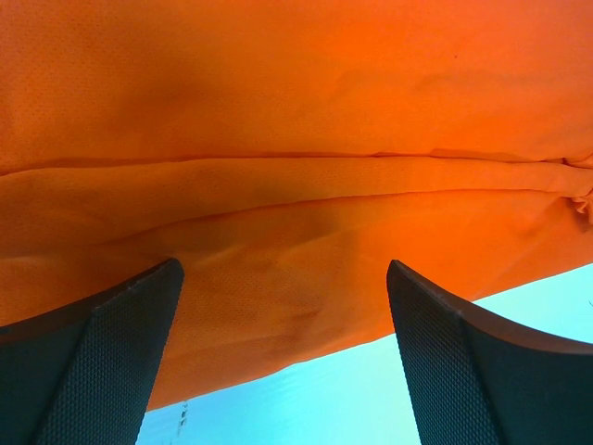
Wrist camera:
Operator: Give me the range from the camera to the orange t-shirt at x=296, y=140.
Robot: 6.0 inches
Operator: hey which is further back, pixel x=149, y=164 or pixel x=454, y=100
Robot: Pixel x=454, y=100
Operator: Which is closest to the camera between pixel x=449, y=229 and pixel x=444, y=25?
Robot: Pixel x=444, y=25
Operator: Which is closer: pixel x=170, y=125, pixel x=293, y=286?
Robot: Pixel x=170, y=125
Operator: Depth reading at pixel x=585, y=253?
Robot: 12.0 inches
